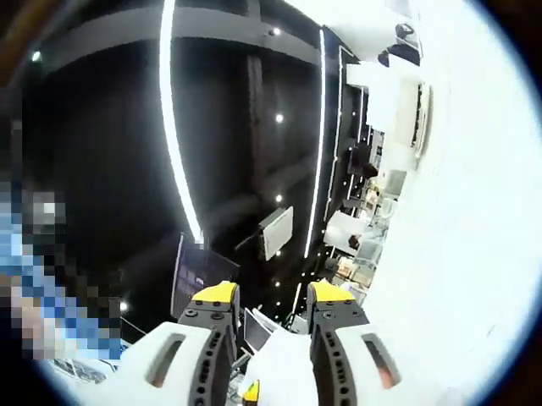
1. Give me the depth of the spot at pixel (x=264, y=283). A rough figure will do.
~173 inches
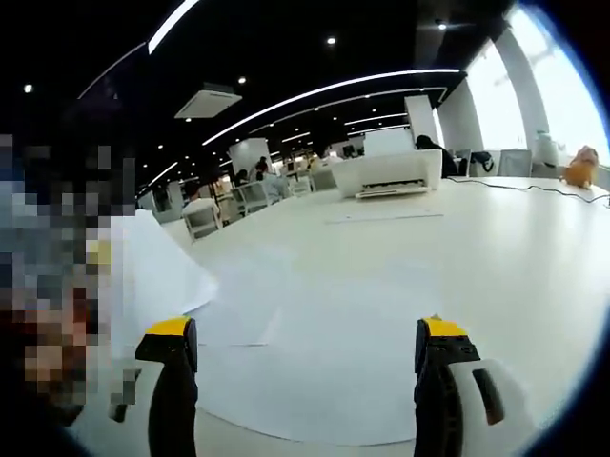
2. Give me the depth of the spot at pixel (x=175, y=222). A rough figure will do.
~68 inches
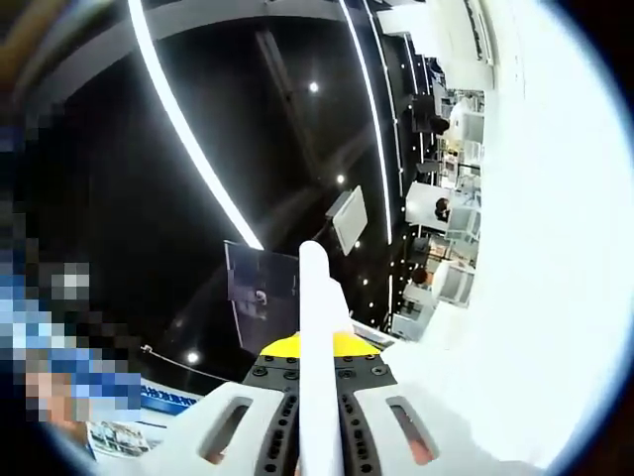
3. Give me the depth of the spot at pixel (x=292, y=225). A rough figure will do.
~116 inches
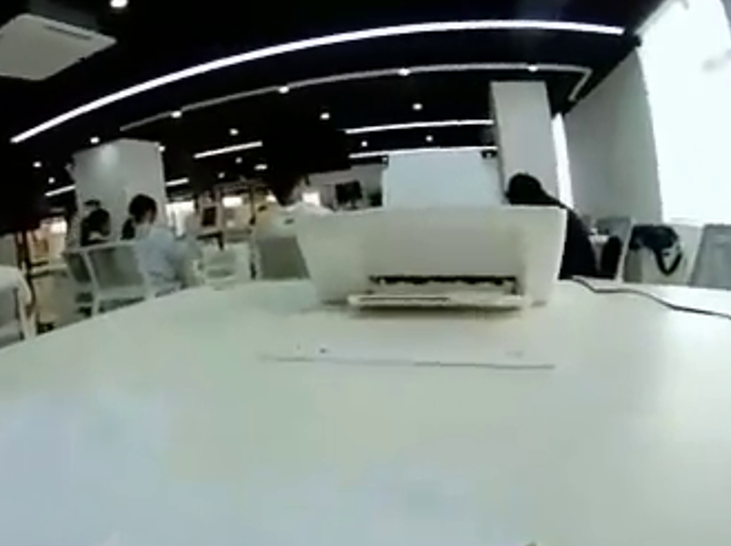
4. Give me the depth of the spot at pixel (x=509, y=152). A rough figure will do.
~211 inches
